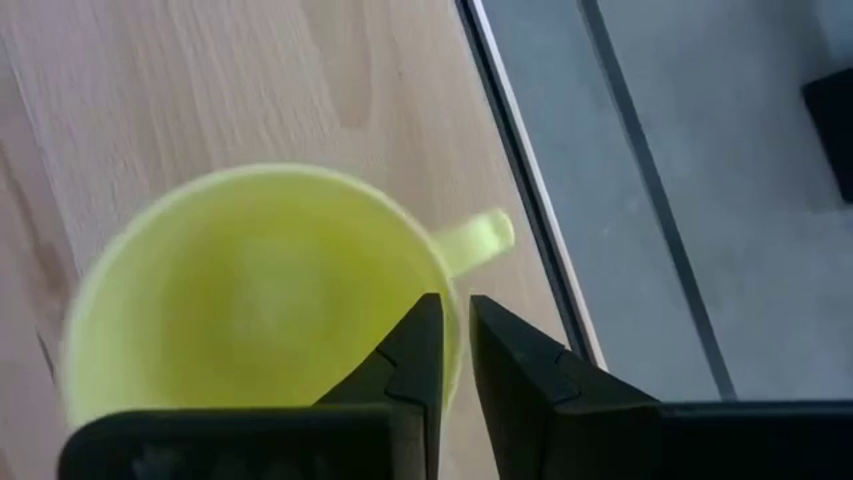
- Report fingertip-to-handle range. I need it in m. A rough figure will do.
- 0.11 m.
